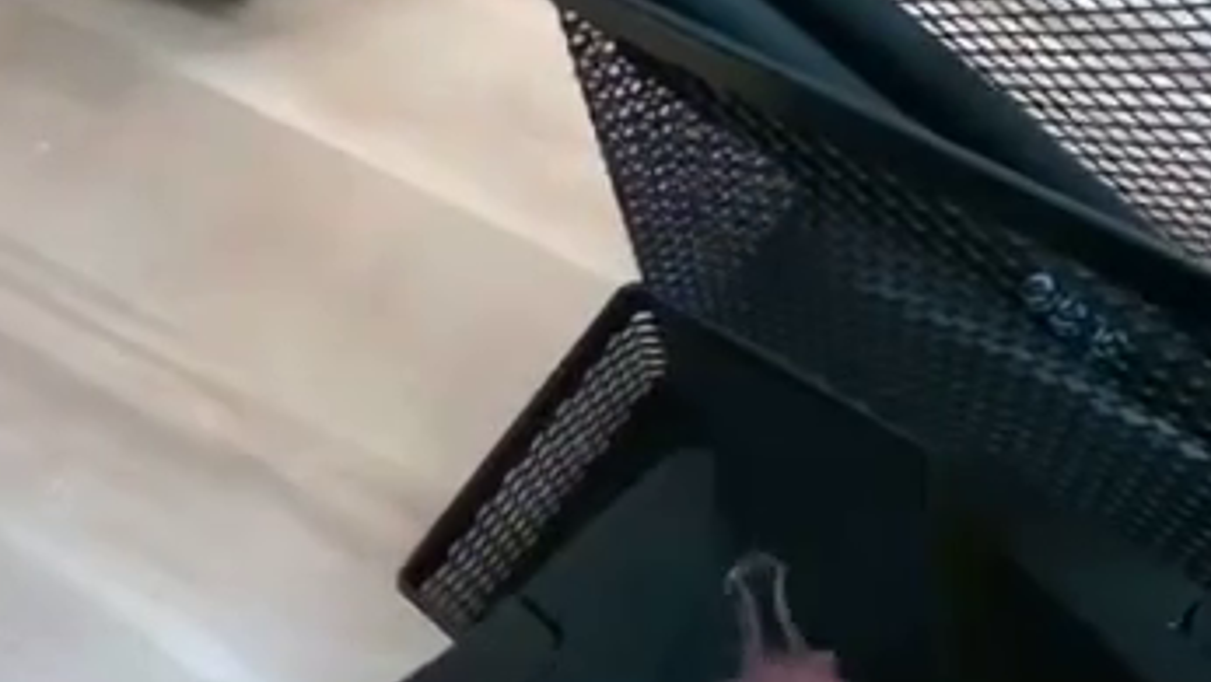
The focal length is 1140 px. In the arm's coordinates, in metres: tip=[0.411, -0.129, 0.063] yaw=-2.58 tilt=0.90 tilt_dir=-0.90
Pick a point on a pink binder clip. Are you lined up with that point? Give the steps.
Pink binder clip: pixel (778, 652)
Where the gripper would land if lowered straight down: (861, 660)
Offset right in the picture ~ -0.012 m
Offset up in the picture ~ 0.002 m
Picture right, in the arm's axes = (cos(yaw), sin(yaw)) = (cos(-2.58), sin(-2.58)) = (-0.846, -0.533)
Picture up, in the arm's axes = (-sin(yaw), cos(yaw)) = (0.533, -0.846)
Move = offset right * picture right + offset up * picture up = -0.012 * (-0.846, -0.533) + 0.002 * (0.533, -0.846) = (0.011, 0.005) m
Goal = tip + move = (0.411, -0.129) + (0.011, 0.005) = (0.422, -0.124) m
Distance to move = sqrt(0.011**2 + 0.005**2) = 0.012 m
Lined up (within 0.02 m)? 0.012 < 0.02, so yes
